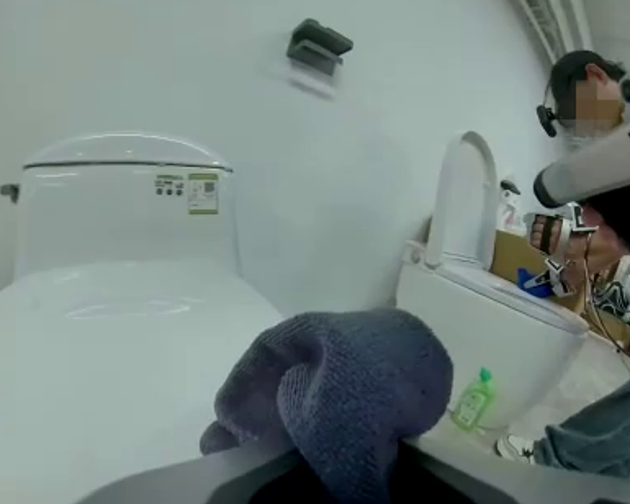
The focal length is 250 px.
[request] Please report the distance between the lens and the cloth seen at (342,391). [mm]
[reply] 62
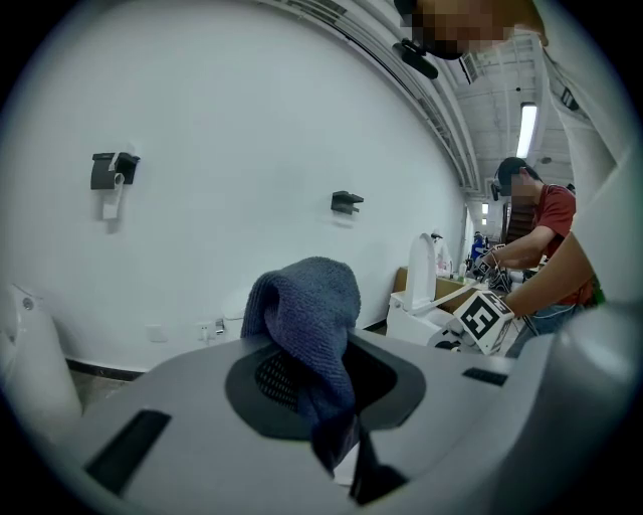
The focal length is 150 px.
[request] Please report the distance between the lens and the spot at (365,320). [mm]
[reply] 1243
